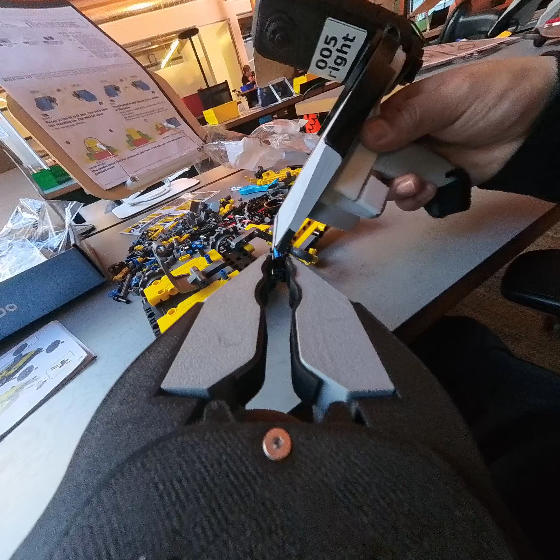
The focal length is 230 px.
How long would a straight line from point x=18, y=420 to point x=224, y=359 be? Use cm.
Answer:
23.0 cm
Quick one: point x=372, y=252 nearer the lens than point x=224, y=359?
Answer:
No
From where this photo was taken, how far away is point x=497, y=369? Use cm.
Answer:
20.2 cm
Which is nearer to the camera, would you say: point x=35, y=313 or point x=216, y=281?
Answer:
Point x=216, y=281
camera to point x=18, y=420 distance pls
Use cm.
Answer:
18.1 cm
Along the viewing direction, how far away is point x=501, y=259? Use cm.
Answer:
19.8 cm
